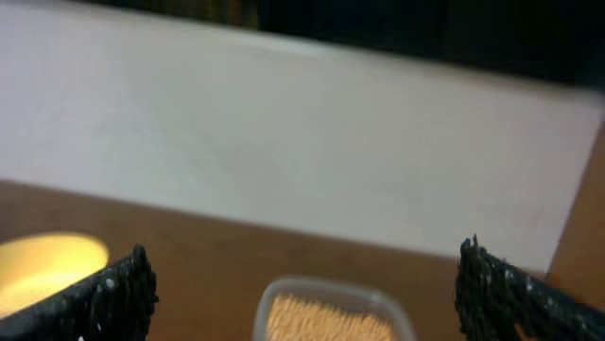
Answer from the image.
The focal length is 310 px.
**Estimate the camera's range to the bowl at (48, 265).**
Approx. 32.6 centimetres

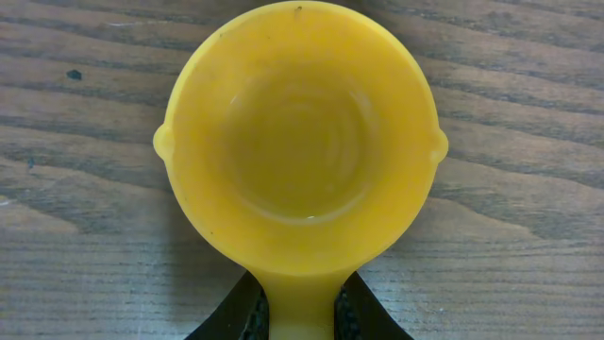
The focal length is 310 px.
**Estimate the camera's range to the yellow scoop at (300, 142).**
Approx. 9.6 centimetres

